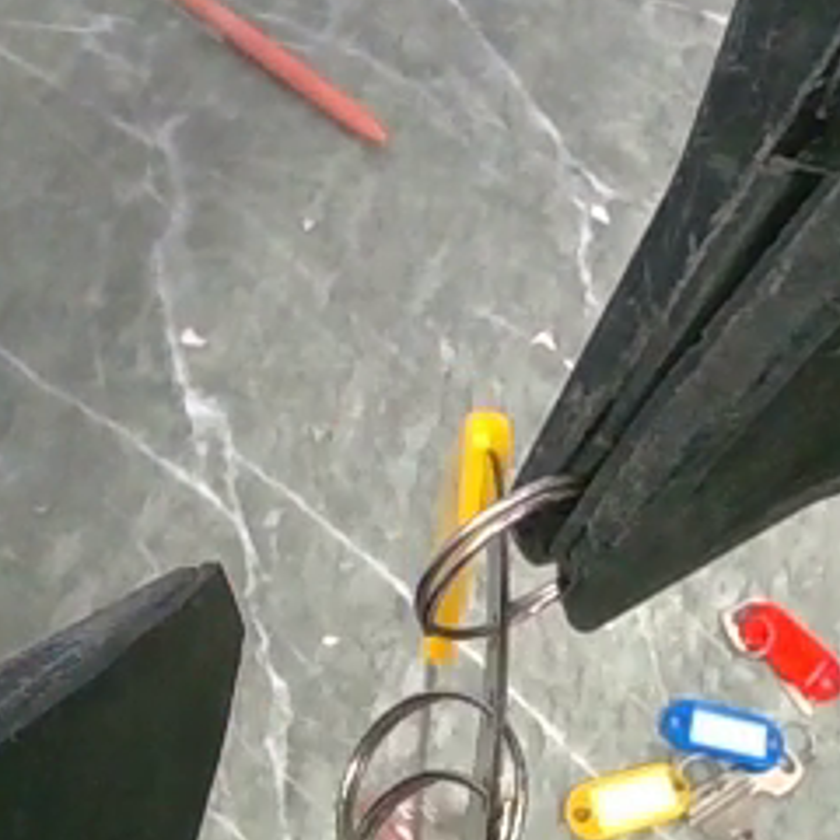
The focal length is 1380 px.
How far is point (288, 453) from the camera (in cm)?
54.5
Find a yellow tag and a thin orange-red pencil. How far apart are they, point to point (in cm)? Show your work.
Yellow tag: pixel (621, 803), depth ≈ 50.5 cm
Thin orange-red pencil: pixel (250, 40), depth ≈ 63.3 cm
Offset in the image plane ≈ 36.2 cm
Depth offset = 63.3 - 50.5 = 12.8 cm
Total distance = √(offset in the image plane² + depth offset²) = √(36.2² + 12.8²) = 38.4 cm
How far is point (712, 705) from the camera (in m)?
0.534
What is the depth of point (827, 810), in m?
0.528
